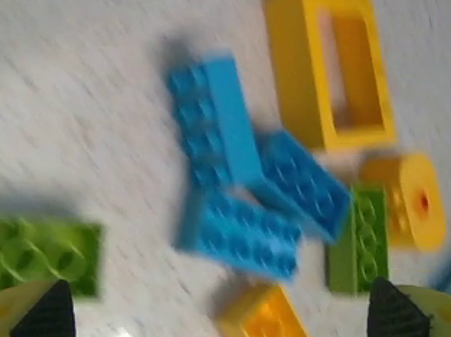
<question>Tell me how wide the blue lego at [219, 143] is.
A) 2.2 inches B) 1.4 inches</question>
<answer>B)</answer>
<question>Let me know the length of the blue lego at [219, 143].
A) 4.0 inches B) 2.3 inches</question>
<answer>B)</answer>
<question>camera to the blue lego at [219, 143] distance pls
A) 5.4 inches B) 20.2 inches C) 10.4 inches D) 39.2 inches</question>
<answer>C)</answer>
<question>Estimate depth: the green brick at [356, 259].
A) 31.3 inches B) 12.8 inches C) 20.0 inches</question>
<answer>B)</answer>
